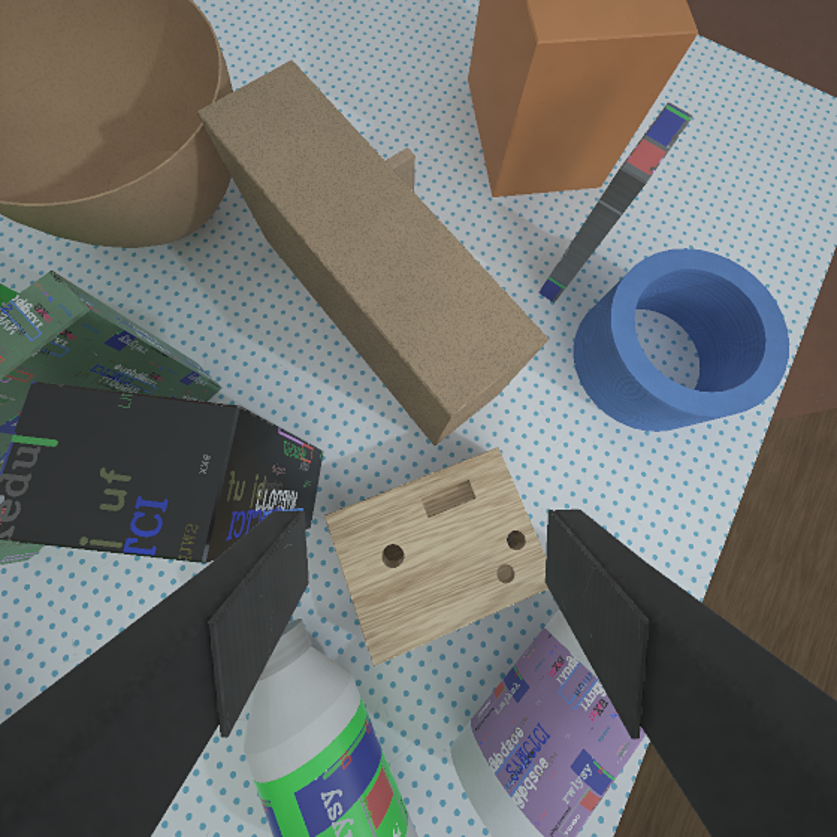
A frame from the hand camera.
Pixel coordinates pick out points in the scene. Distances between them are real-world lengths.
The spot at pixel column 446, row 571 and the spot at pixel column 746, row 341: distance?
226 mm
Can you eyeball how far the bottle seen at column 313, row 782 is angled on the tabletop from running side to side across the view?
64 deg
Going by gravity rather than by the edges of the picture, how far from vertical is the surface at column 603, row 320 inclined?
0 deg
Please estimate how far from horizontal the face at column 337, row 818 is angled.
19 deg
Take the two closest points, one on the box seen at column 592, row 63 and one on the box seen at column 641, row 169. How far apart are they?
49 mm
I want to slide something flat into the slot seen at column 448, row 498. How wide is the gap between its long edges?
11 mm
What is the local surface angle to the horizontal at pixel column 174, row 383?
90 deg
